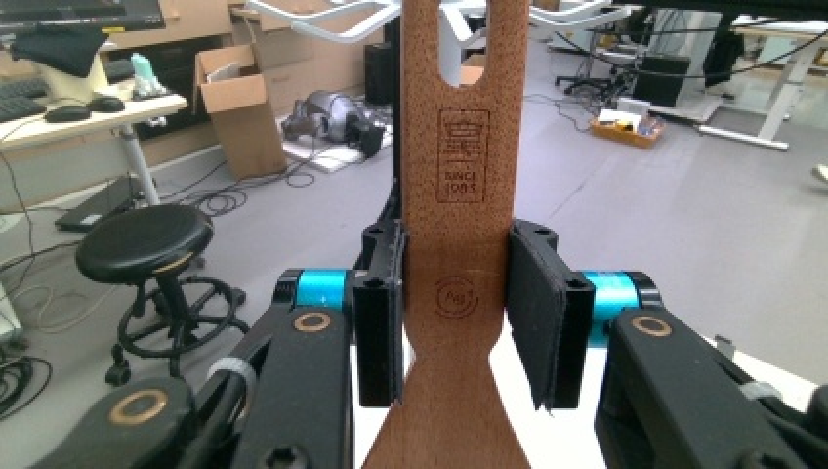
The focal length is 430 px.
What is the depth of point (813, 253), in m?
1.774
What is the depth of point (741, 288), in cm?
158.5
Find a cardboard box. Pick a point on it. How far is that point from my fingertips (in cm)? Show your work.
Where the fingertips would meet: pixel (450, 262), depth ≈ 11.4 cm
Cardboard box: pixel (237, 102), depth ≈ 190.6 cm
Ahead = object depth - fingertip depth = 190.6 - 11.4 = 179.2 cm
Right of the fingertips ≈ -80.9 cm
Down from the fingertips ≈ -60.4 cm
Distance = √(ahead² + right² + down²) = √(179.2² + (-80.9)² + (-60.4)²) = 205.7 cm
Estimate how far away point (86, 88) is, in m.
1.255
